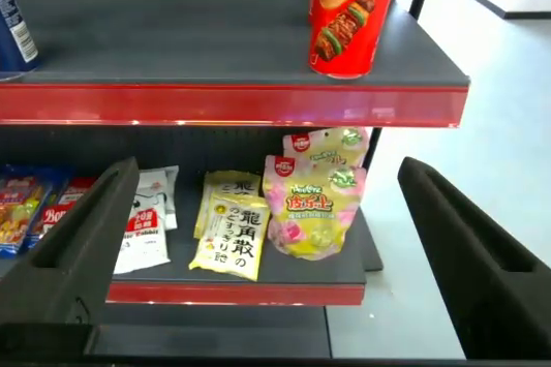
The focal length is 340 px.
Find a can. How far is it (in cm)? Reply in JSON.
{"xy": [348, 17], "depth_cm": 29.3}
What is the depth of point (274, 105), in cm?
33.5
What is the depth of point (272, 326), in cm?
98.7
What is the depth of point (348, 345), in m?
1.018
